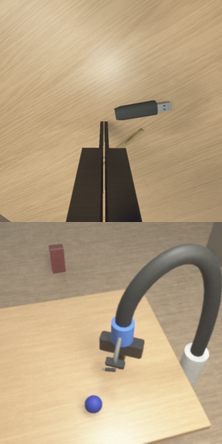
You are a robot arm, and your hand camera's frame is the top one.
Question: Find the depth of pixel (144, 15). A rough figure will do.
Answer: 100 millimetres.

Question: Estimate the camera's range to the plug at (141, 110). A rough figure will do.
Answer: 120 millimetres.

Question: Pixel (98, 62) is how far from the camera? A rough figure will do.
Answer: 112 millimetres.

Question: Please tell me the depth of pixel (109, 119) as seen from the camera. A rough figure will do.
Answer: 135 millimetres.

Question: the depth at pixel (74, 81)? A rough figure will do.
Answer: 118 millimetres.

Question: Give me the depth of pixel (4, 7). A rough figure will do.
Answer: 94 millimetres.

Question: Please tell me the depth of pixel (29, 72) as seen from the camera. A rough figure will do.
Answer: 114 millimetres.

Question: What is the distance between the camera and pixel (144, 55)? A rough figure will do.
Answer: 111 millimetres.

